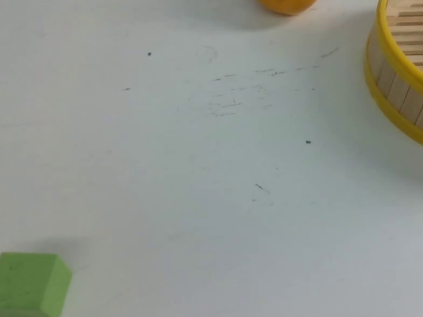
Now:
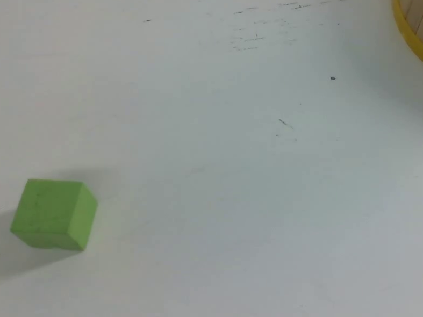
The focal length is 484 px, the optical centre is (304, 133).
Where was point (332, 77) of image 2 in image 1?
[308, 141]
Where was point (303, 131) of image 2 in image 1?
[279, 195]
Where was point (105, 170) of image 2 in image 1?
[80, 240]
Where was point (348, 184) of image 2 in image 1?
[324, 248]
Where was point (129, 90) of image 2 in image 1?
[107, 158]
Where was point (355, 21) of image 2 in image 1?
[329, 87]
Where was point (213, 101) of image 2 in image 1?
[191, 167]
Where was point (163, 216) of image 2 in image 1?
[138, 287]
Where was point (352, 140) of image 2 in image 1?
[328, 203]
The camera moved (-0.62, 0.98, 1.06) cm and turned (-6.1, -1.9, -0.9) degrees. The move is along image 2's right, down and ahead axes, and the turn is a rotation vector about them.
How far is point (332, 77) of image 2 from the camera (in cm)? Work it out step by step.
Same point in image 1: (308, 141)
Lens distortion: small
Without the rotation = (308, 141) rotated by (6.1, 1.9, 0.9) degrees = (324, 90)
Parallax in y = 90 − 77 = 13 px
Pixels from centre = 90 − 133 = -43 px
Depth = (focal length × move down − pixels from centre × move ahead) / parallax = (484 × 0.98 − (-43) × 1.06) / 13 = (474.32 − (-45.58)) / 13 = 519.9 / 13 = 40.0 cm
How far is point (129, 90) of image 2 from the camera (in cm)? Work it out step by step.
Same point in image 1: (107, 158)
Lens distortion: small
Without the rotation = (107, 158) rotated by (6.1, 1.9, 0.9) degrees = (125, 103)
Parallax in y = 103 − 90 = 13 px
Pixels from centre = 103 − 133 = -30 px
Depth = (focal length × move down − pixels from centre × move ahead) / parallax = (484 × 0.98 − (-30) × 1.06) / 13 = (474.32 − (-31.8)) / 13 = 506.12 / 13 = 38.9 cm
